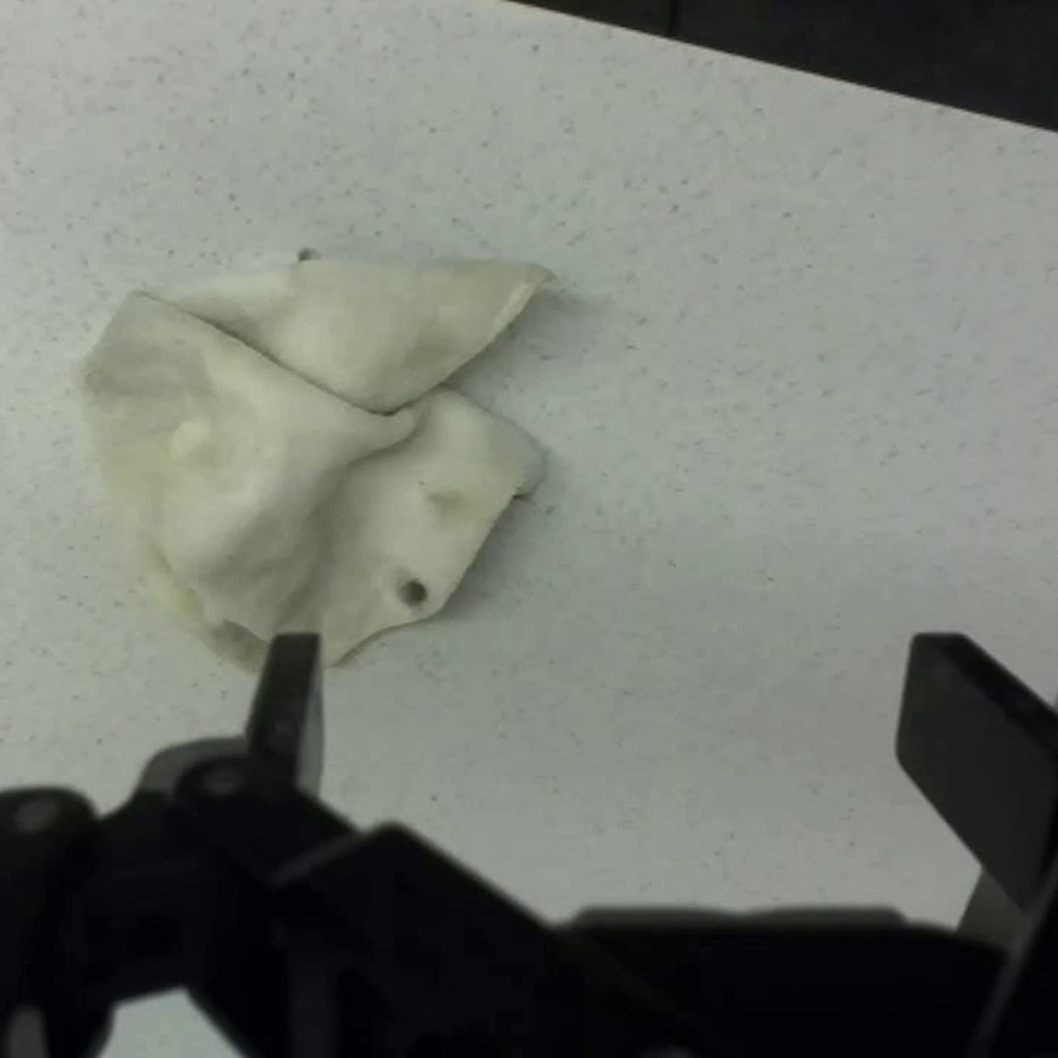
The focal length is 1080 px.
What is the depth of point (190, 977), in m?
0.117
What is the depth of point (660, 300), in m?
0.401
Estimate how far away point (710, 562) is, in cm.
44.0
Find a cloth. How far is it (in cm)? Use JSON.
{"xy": [318, 479], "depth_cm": 37.9}
